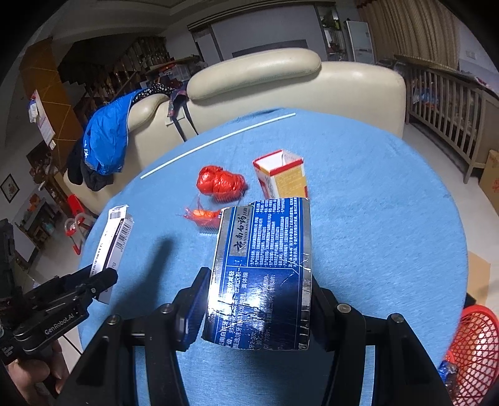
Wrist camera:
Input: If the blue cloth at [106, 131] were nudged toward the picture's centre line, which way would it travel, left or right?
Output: right
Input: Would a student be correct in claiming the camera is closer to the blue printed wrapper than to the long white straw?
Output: yes
